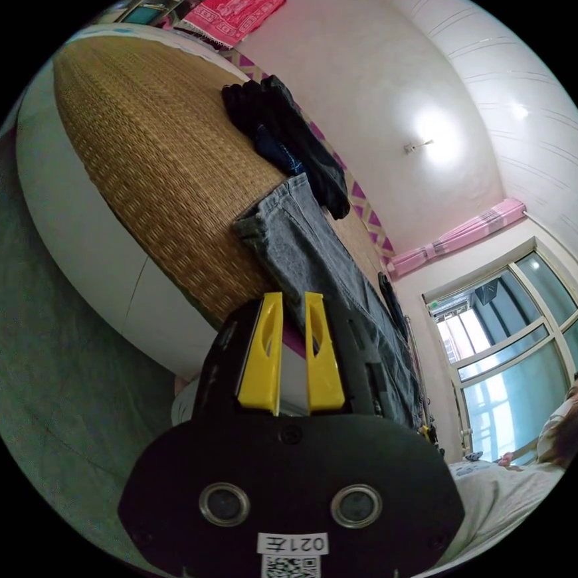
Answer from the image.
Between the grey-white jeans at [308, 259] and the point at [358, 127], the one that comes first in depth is the grey-white jeans at [308, 259].
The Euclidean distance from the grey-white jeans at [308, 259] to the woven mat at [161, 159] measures 0.253 meters.
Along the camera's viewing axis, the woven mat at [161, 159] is 0.143 meters out.
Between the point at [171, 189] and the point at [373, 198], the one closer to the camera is the point at [171, 189].
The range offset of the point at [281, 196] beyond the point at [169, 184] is 0.164 meters.
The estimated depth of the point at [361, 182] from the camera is 2.158 meters.
